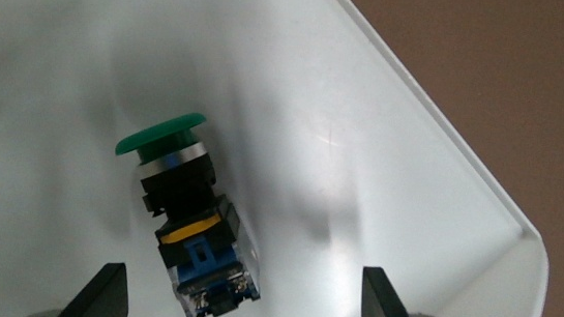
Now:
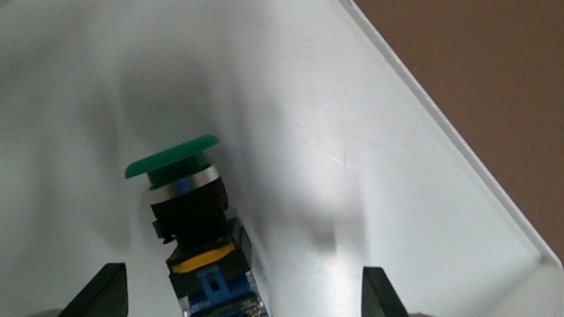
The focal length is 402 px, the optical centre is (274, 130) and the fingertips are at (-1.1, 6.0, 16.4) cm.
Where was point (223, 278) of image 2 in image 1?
[210, 248]
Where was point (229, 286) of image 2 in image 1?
[215, 256]
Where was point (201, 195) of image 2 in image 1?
[188, 169]
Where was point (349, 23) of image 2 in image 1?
[333, 5]
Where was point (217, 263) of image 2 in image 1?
[204, 234]
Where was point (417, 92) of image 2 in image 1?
[401, 73]
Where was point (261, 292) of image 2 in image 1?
[247, 262]
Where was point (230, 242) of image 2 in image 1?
[216, 214]
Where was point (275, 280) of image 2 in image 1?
[268, 263]
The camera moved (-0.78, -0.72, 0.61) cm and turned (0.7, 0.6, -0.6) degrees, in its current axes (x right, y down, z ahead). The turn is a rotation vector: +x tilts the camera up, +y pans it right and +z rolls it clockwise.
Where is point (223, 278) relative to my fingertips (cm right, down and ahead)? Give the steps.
In image 1: (210, 248)
Lens distortion: small
Without the rotation = (210, 248) rotated by (-0.7, -0.6, 0.6) degrees = (204, 253)
Shift in y = 253 - 278 = -25 px
Pixels from centre = 253 - 130 = 123 px
Depth = (focal length * move down - pixels from centre * move ahead) / shift = (402 * (-0.72) - 123 * 0.61) / (-25) = (-289.44 - 75.03) / (-25) = -364.47 / (-25) = 14.6 cm
Right of the camera = (x - centre x) * depth / focal length = (223 - 274) * 14.6 / 402 = -1.9 cm
Down from the camera = (y - centre y) * depth / focal length = (278 - 130) * 14.6 / 402 = 5.4 cm
From the fingertips = (right, down, depth) - fingertips = (-1.9, 5.4, 14.6) - (-1.1, 6.0, 16.4) = (-0.8, -0.6, -1.8) cm
Between the fingers? yes
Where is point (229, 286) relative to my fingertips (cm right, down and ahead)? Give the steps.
In image 1: (215, 256)
Lens distortion: small
Without the rotation = (215, 256) rotated by (-0.7, -0.6, 0.6) degrees = (209, 261)
Shift in y = 261 - 286 = -25 px
Pixels from centre = 261 - 130 = 131 px
Depth = (focal length * move down - pixels from centre * move ahead) / shift = (402 * (-0.72) - 131 * 0.61) / (-25) = (-289.44 - 79.91) / (-25) = -369.35 / (-25) = 14.8 cm
Right of the camera = (x - centre x) * depth / focal length = (229 - 274) * 14.8 / 402 = -1.7 cm
Down from the camera = (y - centre y) * depth / focal length = (286 - 130) * 14.8 / 402 = 5.7 cm
From the fingertips = (right, down, depth) - fingertips = (-1.7, 5.7, 14.8) - (-1.1, 6.0, 16.4) = (-0.6, -0.3, -1.6) cm
Between the fingers? yes
